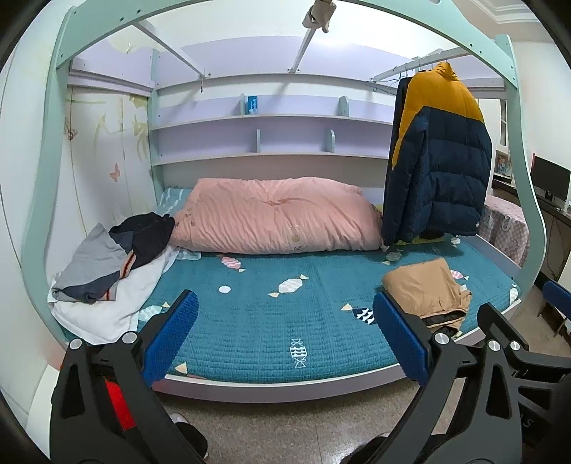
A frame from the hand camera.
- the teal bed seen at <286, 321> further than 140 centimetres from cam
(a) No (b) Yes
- (a)
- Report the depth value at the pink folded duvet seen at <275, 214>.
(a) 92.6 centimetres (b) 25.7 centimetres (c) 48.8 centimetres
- (a)
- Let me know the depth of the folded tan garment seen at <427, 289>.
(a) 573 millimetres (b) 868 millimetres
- (a)
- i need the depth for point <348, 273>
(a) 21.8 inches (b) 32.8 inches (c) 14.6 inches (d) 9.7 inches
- (b)
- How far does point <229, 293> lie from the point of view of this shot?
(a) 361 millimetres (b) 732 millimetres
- (b)
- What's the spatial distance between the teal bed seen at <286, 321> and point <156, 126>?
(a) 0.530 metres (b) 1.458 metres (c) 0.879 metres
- (b)
